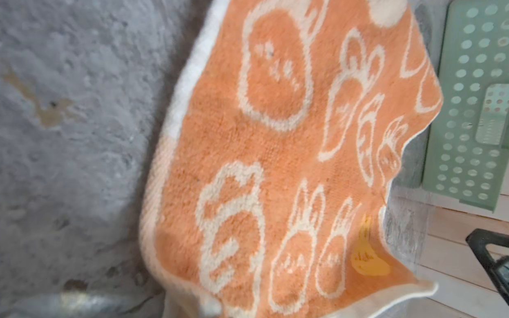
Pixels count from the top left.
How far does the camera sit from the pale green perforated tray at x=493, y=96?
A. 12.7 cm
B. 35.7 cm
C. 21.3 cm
B
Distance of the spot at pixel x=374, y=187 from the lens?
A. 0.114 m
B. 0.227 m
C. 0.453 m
B
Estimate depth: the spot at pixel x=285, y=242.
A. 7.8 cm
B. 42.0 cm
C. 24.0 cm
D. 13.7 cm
D
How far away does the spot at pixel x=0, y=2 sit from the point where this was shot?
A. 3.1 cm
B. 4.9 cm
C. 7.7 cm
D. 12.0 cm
B
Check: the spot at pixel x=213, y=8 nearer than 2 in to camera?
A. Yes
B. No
B
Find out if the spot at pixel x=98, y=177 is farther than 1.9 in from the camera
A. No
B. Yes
B
